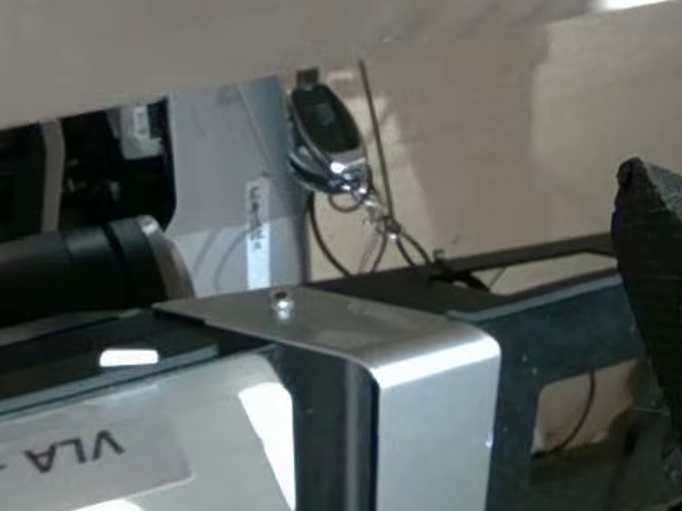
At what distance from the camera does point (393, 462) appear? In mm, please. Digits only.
401
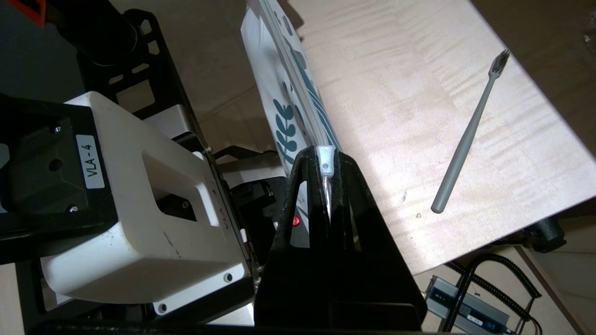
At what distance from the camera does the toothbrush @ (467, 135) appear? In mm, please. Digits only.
290
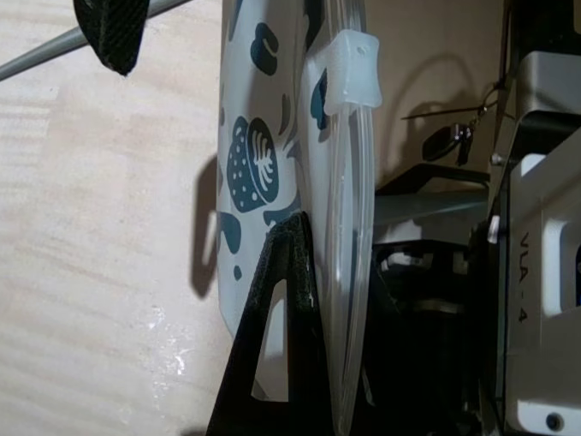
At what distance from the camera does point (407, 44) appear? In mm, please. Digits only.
1211
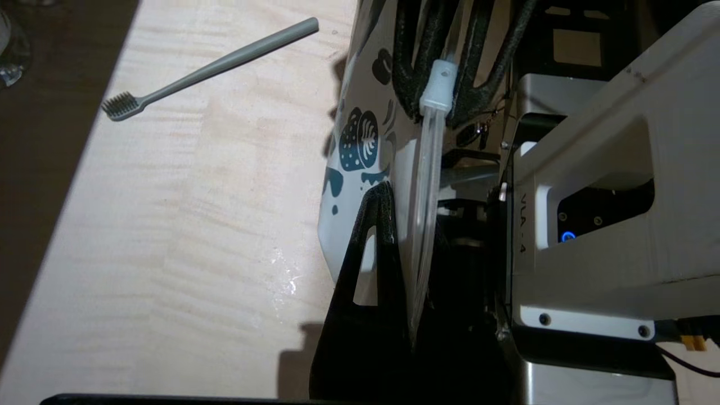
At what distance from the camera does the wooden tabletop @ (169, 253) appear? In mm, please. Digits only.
250
